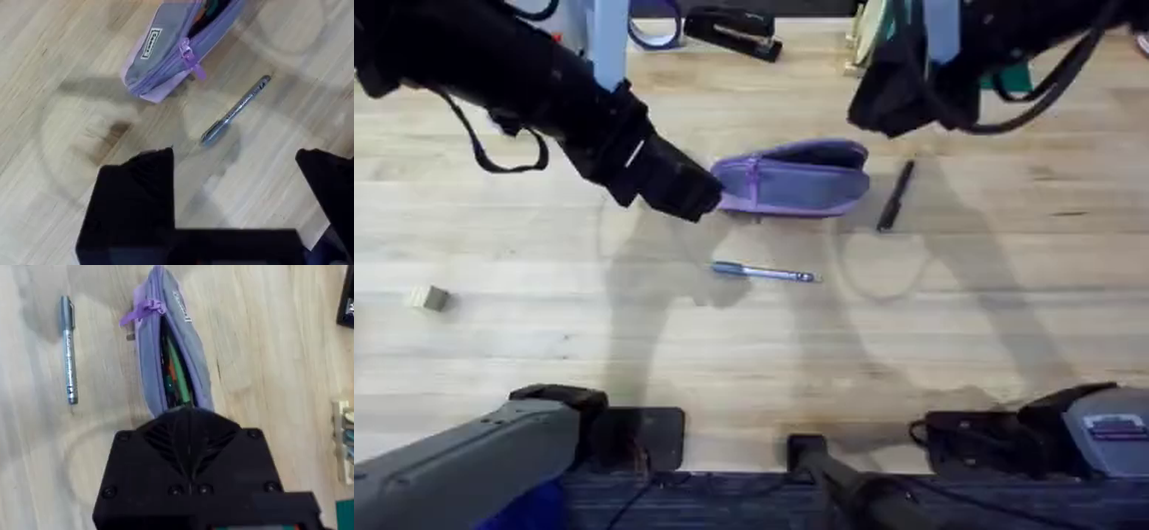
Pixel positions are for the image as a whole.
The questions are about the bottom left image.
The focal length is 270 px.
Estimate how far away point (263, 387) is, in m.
0.403
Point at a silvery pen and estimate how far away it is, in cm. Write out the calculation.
Position in the image: (68, 349)
Opposite edges: (66, 295), (72, 404)
Size in pixels = √((72 − 66)² + (404 − 295)²) = 109 px
True size ≈ 14.3 cm
Depth = focal length × true size / size in pixels = 270 × 14.3 / 109 = 35.4 cm
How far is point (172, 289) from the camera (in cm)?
31.5
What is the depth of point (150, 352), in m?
0.296
